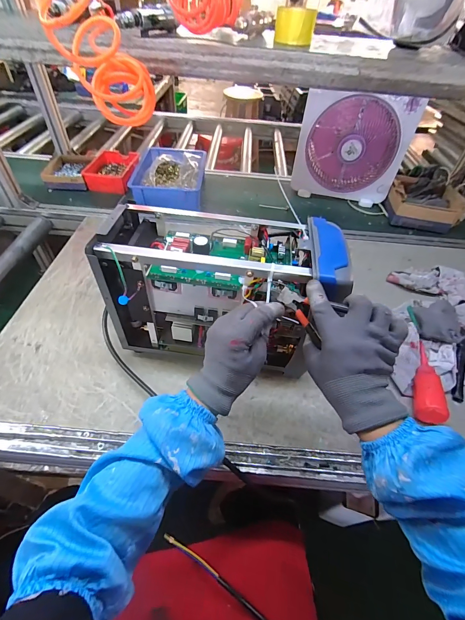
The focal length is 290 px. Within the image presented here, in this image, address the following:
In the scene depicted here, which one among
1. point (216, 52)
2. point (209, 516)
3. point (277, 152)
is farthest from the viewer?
point (277, 152)

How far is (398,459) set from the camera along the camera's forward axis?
10.86 inches

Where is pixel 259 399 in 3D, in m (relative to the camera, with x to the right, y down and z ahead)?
(0.049, 0.161, 0.529)

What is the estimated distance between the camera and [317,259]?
15.38 inches

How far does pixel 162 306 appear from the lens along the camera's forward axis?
0.497m

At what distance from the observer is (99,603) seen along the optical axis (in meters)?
0.250

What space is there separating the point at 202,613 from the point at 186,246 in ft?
1.863

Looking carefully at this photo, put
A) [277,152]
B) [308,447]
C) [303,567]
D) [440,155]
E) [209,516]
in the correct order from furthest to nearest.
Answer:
[440,155] → [277,152] → [209,516] → [303,567] → [308,447]

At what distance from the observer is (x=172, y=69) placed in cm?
64.7

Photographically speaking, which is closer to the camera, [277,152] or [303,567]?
[303,567]

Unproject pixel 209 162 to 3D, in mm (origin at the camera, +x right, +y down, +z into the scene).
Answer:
(-100, -650, 1295)

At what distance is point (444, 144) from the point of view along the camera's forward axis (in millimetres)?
1541

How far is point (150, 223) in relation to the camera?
50.2cm

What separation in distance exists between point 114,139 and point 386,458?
1577 millimetres

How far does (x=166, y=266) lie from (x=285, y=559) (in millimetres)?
584

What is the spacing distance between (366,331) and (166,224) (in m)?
0.376

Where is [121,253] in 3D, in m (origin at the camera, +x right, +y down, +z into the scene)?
(-0.152, -0.078, 0.403)

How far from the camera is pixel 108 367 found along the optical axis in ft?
1.822

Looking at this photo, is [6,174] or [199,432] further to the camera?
[6,174]

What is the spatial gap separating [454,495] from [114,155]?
129.6cm

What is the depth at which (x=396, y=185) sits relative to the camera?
3.258 feet

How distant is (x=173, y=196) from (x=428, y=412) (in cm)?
80.2

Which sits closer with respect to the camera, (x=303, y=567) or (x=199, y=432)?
(x=199, y=432)
